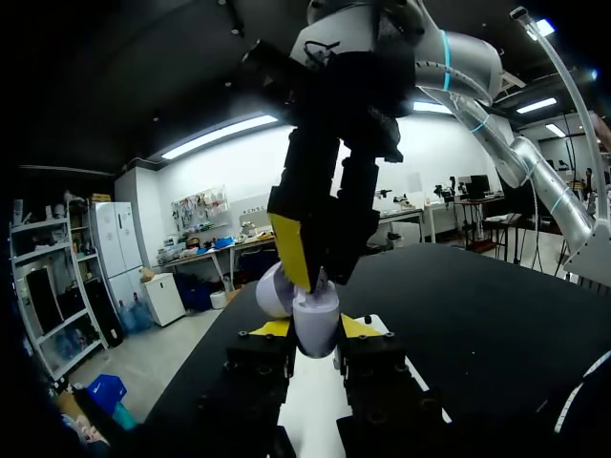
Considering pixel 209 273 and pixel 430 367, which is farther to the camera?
pixel 209 273

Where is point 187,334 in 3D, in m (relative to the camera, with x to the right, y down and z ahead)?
(-1.440, 1.032, 1.678)

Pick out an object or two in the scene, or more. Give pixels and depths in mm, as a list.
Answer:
- pale lavender earbud case [316, 323]: 93 mm

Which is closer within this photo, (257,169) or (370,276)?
(370,276)

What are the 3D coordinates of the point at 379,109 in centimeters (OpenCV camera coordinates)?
(2.9, -6.4, 8.0)

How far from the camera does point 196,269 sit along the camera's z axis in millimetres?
2835

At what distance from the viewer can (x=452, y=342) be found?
19.2cm

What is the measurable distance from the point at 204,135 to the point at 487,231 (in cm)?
488.4

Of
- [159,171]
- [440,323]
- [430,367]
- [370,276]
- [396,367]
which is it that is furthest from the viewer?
[159,171]

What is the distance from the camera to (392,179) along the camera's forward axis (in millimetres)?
3055

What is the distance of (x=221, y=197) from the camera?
2949 millimetres

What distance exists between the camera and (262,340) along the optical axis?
0.080m

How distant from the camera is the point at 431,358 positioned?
0.182m

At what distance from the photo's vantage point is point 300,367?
0.215 m

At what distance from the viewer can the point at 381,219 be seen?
7.534 feet

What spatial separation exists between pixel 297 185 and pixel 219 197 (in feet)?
11.024

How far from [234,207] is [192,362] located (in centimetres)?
309.5

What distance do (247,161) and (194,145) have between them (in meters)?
0.969
